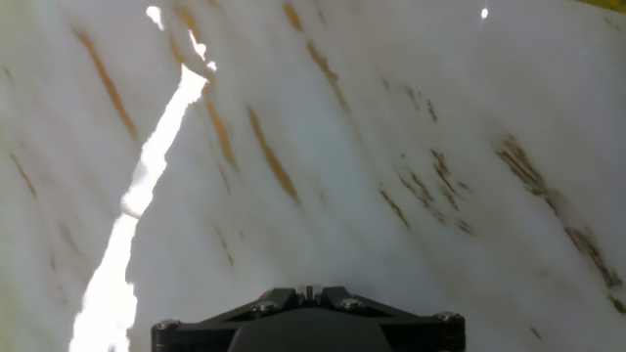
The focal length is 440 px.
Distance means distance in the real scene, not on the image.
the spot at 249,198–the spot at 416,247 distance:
4.4 inches
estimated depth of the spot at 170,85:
12.1 inches
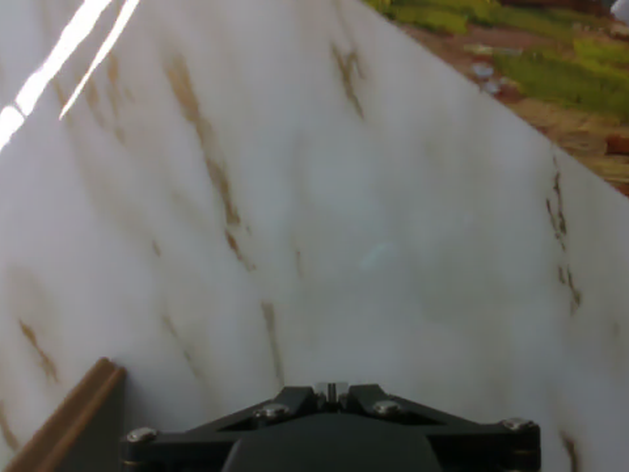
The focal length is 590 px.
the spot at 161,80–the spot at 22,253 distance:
5.5 inches
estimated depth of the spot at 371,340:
13.0 inches
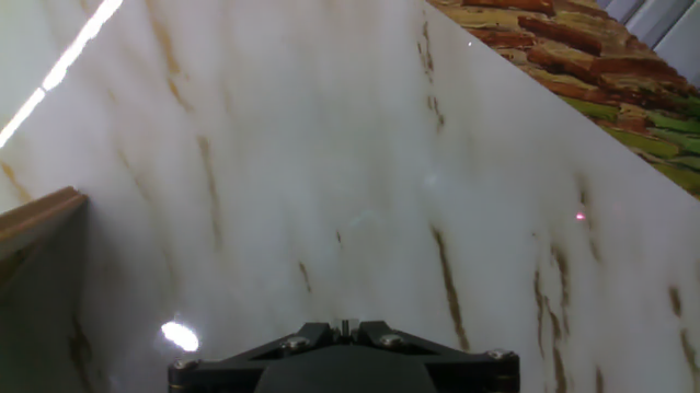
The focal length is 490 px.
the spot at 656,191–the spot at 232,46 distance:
11.7 inches
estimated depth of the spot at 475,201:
13.0 inches
